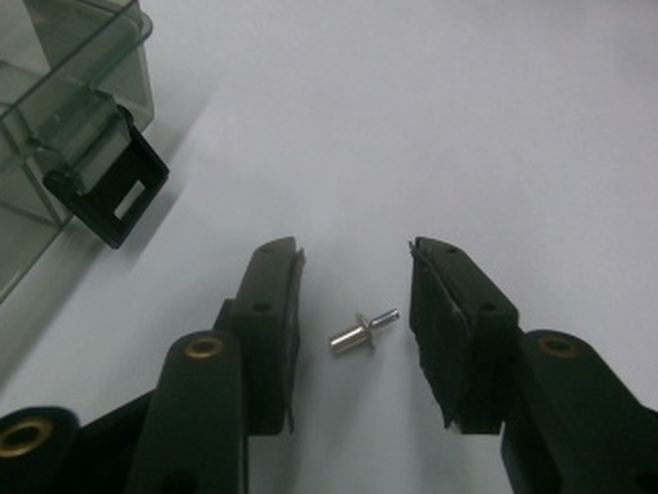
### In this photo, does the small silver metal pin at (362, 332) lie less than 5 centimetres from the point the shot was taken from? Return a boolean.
false

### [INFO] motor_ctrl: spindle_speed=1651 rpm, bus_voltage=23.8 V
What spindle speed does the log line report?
1651 rpm

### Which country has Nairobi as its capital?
Kenya

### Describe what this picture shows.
Two dark gripper fingers are on either side of a small silver metal part on a pale surface, with part of a clear box at the upper left.

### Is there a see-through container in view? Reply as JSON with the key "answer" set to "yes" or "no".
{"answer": "yes"}

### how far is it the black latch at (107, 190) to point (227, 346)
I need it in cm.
6.2 centimetres

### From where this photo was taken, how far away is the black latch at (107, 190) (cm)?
10.7 centimetres

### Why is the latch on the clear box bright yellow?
It isn't yellow; it's black.

